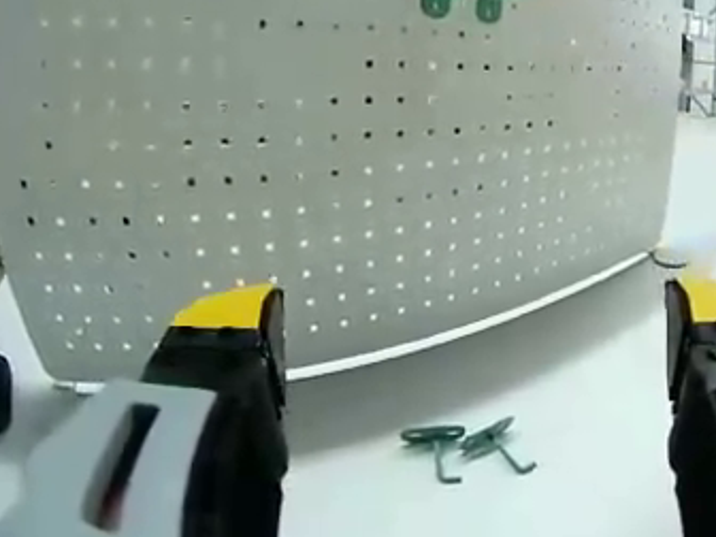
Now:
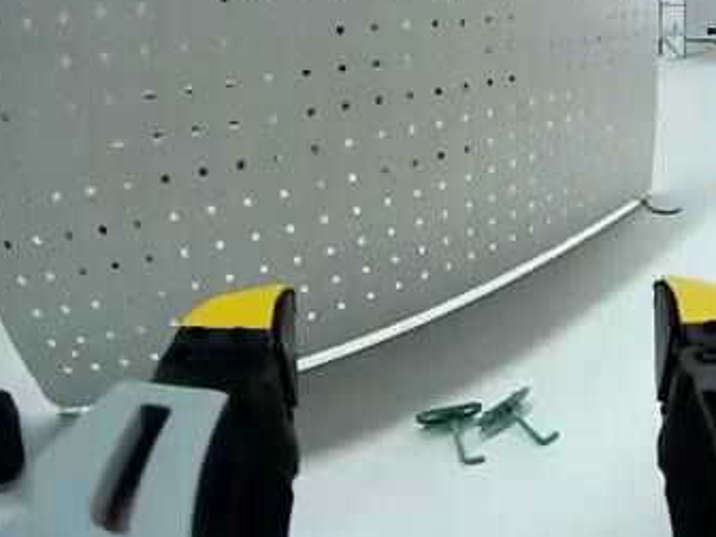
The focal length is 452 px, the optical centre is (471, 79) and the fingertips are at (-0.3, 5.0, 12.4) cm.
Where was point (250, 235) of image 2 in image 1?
[265, 245]
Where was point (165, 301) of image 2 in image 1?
[175, 295]
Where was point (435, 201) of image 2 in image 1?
[445, 234]
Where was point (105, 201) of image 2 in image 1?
[131, 195]
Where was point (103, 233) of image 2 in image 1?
[125, 224]
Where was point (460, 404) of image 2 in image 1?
[443, 426]
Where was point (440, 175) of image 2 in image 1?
[452, 210]
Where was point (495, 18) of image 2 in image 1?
[518, 66]
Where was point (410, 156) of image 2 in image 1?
[425, 189]
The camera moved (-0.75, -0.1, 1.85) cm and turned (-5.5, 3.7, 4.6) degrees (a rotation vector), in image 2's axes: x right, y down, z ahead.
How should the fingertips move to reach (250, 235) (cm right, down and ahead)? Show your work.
In image 1: (265, 245)
Lens distortion: too large to triangulate
Depth ≈ 26.0 cm
Right of the camera ≈ -14.6 cm
Down from the camera ≈ 10.3 cm
Offset = (right, down, depth) − fingertips = (-14.6, 10.3, 26.0) − (-0.3, 5.0, 12.4) = (-14.3, 5.3, 13.6) cm
Would the fingertips close on that exact spot? no
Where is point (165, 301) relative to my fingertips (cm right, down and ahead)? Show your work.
In image 1: (175, 295)
Lens distortion: too large to triangulate
Depth ≈ 22.1 cm
Right of the camera ≈ -20.3 cm
Down from the camera ≈ 14.7 cm
Offset = (right, down, depth) − fingertips = (-20.3, 14.7, 22.1) − (-0.3, 5.0, 12.4) = (-20.0, 9.7, 9.7) cm
Would the fingertips close on that exact spot? no
